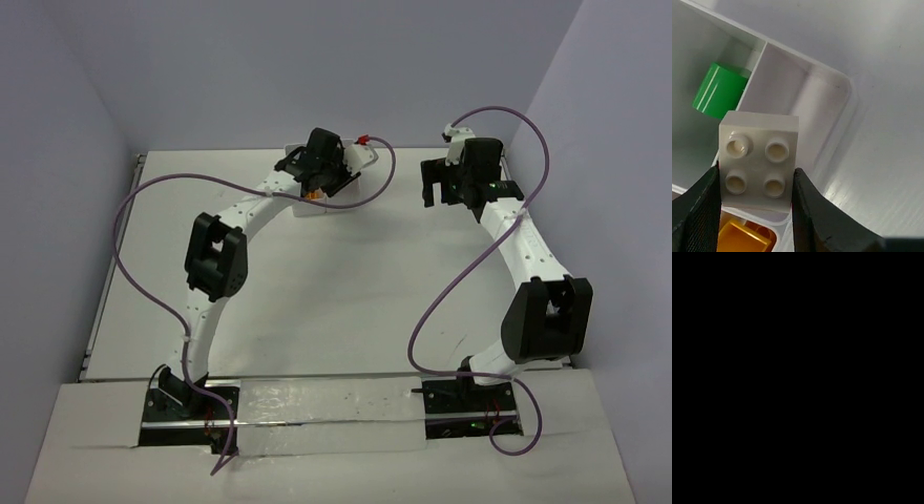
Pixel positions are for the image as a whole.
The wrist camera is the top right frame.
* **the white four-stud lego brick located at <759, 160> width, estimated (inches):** 1.3
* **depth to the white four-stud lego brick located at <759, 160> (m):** 0.139
